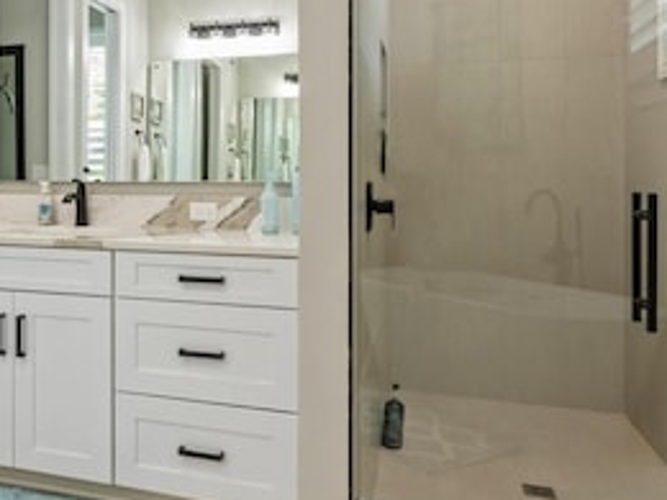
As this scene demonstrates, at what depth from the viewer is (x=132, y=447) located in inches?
82.4

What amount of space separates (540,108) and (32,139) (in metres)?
1.91

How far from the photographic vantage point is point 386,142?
1.86 m

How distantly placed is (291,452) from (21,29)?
1971mm

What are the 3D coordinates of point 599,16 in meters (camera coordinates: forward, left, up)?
(1.88, -0.65, 0.60)

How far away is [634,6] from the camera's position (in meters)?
1.88

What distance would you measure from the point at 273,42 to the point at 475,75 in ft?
2.97

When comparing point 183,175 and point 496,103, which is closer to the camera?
point 496,103

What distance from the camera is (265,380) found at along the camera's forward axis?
200 centimetres

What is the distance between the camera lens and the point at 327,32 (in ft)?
5.34

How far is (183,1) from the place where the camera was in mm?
2526

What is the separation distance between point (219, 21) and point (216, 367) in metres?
1.30

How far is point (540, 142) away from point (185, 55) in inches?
52.4

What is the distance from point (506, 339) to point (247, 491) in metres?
0.83

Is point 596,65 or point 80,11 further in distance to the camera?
point 80,11

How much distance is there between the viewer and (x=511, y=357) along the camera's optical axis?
6.51 feet

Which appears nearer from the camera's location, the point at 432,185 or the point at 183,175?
the point at 432,185

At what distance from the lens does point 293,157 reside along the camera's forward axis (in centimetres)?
246

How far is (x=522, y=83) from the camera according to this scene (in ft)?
6.09

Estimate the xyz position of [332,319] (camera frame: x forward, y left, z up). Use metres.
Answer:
(1.70, 0.02, -0.16)

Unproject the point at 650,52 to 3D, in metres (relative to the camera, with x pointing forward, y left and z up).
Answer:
(1.91, -0.77, 0.51)
